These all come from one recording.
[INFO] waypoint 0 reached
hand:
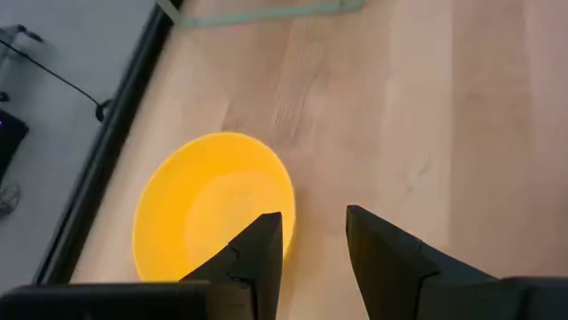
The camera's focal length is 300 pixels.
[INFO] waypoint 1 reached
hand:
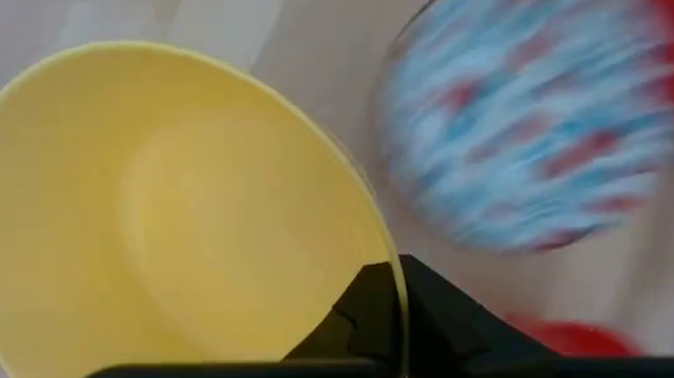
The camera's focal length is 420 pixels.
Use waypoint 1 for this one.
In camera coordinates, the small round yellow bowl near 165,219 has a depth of 0.5 feet.
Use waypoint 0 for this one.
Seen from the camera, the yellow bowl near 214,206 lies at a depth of 0.8 feet.
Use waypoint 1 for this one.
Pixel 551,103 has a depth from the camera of 0.7 feet.
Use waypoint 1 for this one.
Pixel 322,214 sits 0.4 feet from the camera.
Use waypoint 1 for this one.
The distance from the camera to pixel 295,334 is 0.4 feet.
